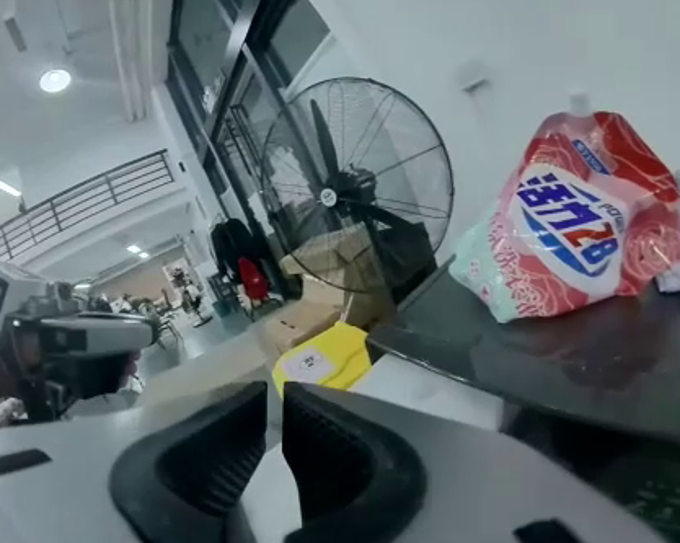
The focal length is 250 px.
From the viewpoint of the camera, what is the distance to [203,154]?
3272 millimetres

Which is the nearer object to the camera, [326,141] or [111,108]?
[326,141]

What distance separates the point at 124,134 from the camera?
3.287m

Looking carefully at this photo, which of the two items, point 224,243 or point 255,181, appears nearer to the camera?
point 255,181

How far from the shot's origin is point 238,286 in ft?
9.997

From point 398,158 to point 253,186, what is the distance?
7.479 ft

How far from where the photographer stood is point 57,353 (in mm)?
113

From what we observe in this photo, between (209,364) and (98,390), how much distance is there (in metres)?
2.585

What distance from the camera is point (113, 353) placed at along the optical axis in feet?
0.461

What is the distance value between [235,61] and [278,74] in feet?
1.564

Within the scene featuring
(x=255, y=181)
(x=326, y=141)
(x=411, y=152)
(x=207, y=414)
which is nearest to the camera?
(x=207, y=414)

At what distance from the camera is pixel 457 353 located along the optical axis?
25.9cm

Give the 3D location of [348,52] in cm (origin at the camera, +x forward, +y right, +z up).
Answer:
(84.6, 8.6, 90.5)

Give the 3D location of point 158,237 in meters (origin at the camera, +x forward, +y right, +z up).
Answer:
(4.173, -3.700, 0.720)

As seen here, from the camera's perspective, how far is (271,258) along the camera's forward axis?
10.439ft

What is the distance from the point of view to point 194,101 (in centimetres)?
268.5

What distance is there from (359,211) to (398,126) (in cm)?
31.7

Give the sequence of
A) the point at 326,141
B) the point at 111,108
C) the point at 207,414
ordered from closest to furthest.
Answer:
the point at 207,414 → the point at 326,141 → the point at 111,108

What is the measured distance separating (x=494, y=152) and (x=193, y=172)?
13.932 ft

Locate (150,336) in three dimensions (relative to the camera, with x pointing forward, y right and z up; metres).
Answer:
(0.161, -0.153, -0.057)

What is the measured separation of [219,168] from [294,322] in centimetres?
279.3

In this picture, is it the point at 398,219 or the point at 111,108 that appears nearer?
the point at 398,219

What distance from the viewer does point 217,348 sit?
8.724 feet
